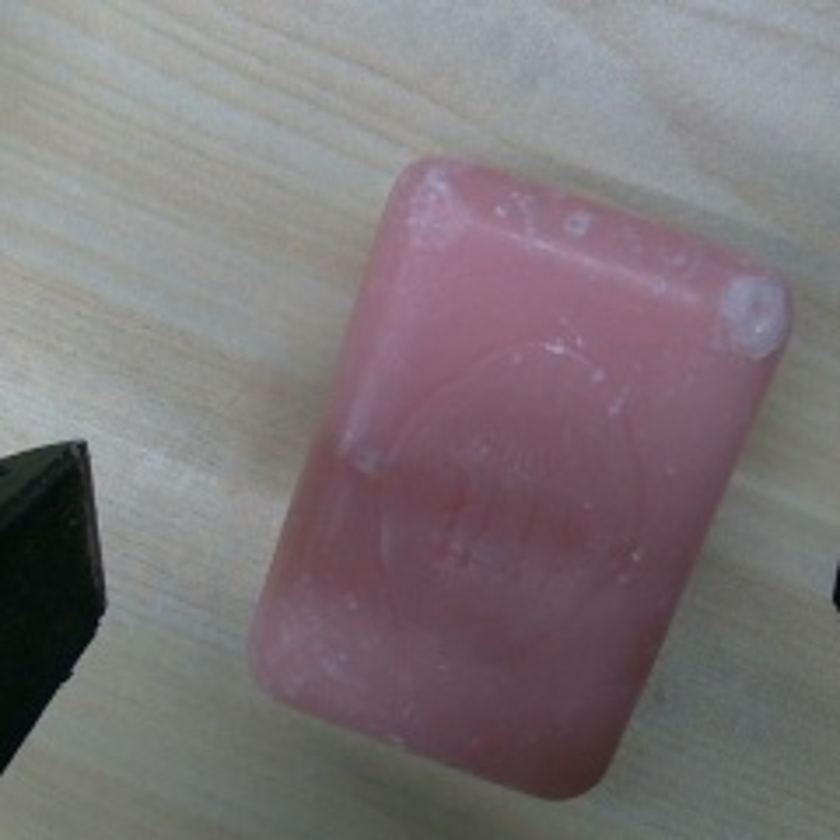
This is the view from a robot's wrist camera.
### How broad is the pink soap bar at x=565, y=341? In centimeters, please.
Maybe 5.0 cm.

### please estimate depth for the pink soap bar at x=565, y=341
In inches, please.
Roughly 3.6 in from the viewpoint.

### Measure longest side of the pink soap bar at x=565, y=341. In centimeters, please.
Approximately 7.4 cm.

